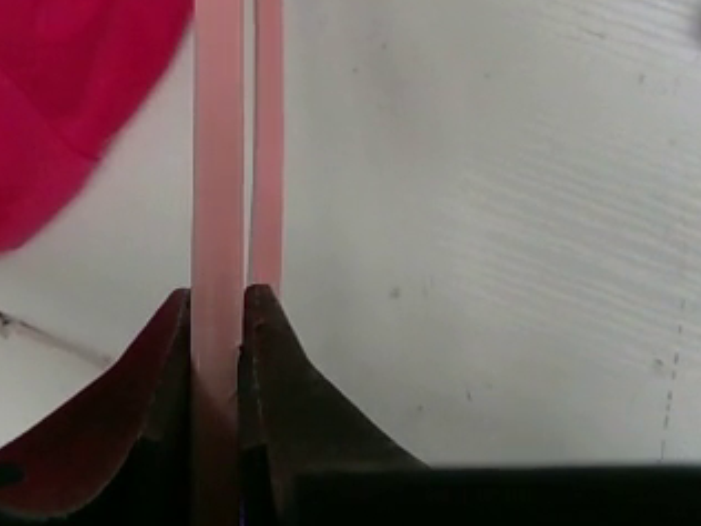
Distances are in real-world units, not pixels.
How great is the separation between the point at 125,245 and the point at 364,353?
10.4 centimetres

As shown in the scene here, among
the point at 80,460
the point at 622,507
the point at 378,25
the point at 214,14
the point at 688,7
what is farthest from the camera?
the point at 378,25

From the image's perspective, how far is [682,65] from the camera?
0.287m

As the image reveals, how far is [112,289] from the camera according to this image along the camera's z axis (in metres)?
0.349

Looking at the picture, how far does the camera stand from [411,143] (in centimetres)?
31.2

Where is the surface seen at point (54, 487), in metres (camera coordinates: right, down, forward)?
(-0.024, 0.018, 0.069)

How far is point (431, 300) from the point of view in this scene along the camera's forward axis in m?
0.317

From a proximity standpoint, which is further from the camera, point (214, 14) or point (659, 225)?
point (659, 225)

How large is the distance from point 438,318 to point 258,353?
0.210 metres

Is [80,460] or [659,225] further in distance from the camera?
[659,225]

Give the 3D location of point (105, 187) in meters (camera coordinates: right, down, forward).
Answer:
(-0.098, -0.030, 0.343)

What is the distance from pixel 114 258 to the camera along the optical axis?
34.7 centimetres

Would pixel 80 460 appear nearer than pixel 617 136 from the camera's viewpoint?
Yes

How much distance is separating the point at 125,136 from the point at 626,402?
0.677ft

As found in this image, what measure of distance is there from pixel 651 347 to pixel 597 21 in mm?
108

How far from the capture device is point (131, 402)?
9.5 centimetres

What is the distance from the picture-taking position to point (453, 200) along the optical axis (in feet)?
1.019

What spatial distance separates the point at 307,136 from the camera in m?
0.321

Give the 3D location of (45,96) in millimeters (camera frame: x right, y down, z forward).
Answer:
(-119, -65, 328)

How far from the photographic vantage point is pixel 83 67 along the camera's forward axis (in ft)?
1.063

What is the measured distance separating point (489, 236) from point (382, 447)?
23.0 cm

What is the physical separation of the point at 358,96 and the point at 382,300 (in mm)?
74

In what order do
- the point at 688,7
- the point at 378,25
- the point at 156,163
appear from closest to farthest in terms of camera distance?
the point at 688,7 < the point at 378,25 < the point at 156,163
